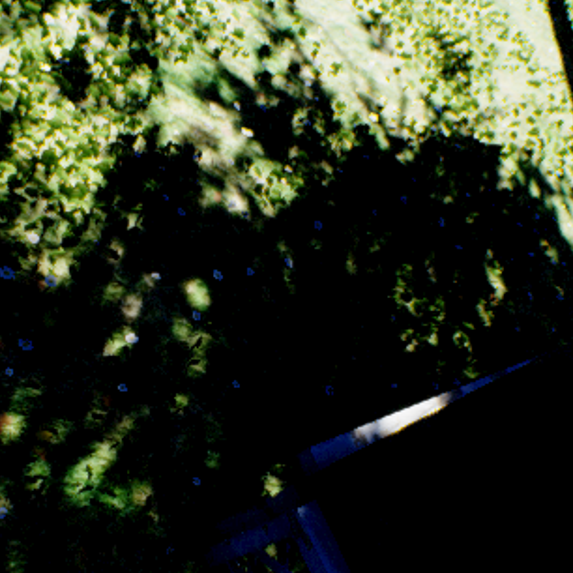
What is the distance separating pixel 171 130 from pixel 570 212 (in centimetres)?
557

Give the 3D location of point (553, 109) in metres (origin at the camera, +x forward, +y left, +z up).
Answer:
(9.81, -3.70, 2.42)

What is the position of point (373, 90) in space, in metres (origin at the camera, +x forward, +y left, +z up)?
(7.26, -0.87, 2.09)

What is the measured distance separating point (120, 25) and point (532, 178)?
17.7 feet

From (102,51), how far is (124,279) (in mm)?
2184

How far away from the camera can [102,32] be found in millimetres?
5169

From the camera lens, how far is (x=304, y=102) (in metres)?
6.33

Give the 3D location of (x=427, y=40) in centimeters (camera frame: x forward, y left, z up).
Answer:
(868, -170, 308)

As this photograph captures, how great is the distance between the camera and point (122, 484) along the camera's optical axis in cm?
308

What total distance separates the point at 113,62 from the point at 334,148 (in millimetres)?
2187

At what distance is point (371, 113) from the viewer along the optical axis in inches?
273

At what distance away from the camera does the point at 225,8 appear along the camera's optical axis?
21.3ft

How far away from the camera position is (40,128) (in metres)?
4.11

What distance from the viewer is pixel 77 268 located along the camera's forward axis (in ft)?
12.2

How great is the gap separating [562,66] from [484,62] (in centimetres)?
281

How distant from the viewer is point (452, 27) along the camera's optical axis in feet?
31.6

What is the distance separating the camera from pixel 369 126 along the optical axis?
6.62 metres

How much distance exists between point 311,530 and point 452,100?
6984 mm
